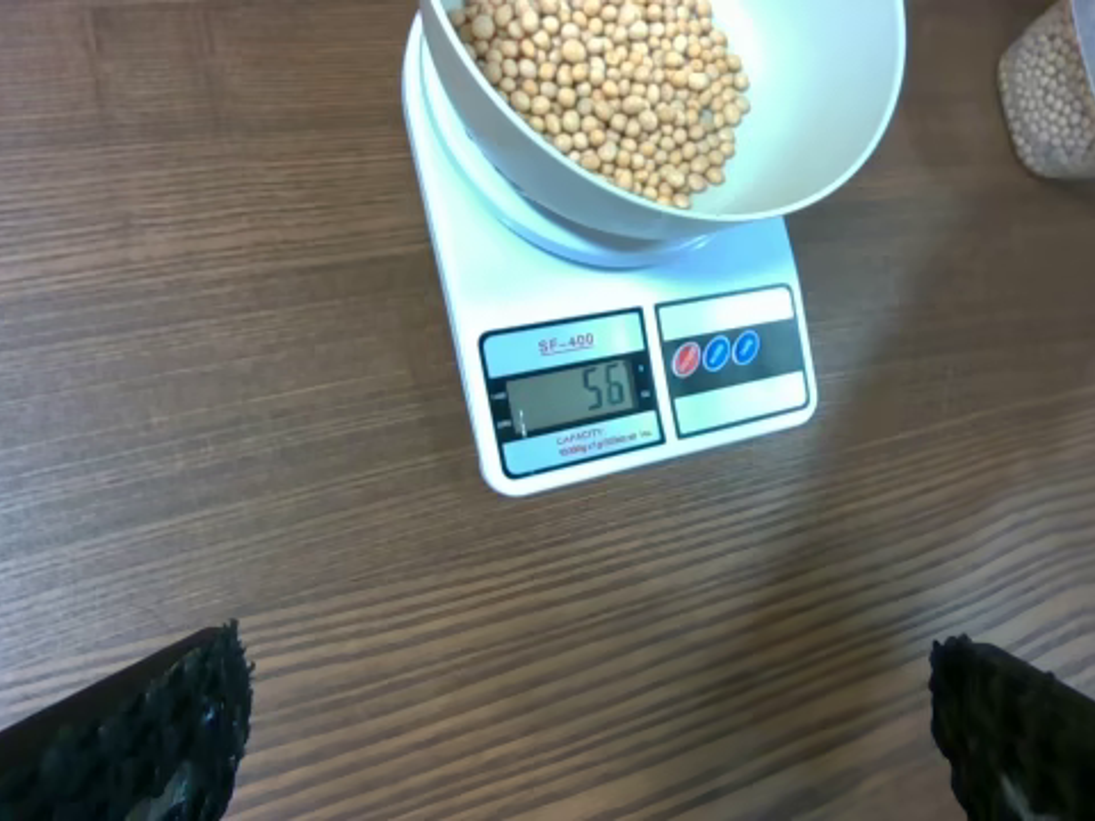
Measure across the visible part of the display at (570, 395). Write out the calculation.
Actual span: about 5.0 cm
Endpoints: (512, 410), (633, 380)
Span in the image = sqrt((633 - 512)^2 + (410 - 380)^2) = 125 px
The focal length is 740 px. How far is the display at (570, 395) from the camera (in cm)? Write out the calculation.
Distance from the camera = focal length * actual span / span in the image = 740 * 5.0 / 125 = 29.6 cm
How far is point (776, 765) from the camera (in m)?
0.314
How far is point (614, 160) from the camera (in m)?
0.265
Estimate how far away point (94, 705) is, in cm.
7.0
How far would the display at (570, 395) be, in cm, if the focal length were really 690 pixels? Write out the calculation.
Distance from the camera = focal length * actual span / span in the image = 690 * 5.0 / 125 = 27.6 cm
